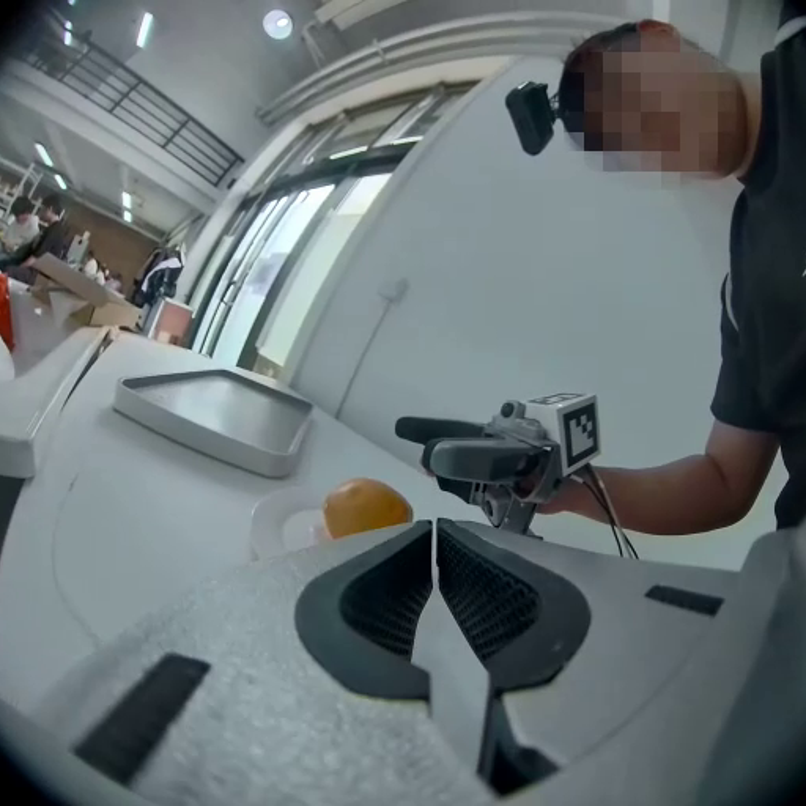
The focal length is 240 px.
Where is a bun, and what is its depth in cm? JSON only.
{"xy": [367, 509], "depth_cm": 19.8}
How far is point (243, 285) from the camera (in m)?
1.831
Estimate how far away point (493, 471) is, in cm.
17.9
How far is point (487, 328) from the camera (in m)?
0.713
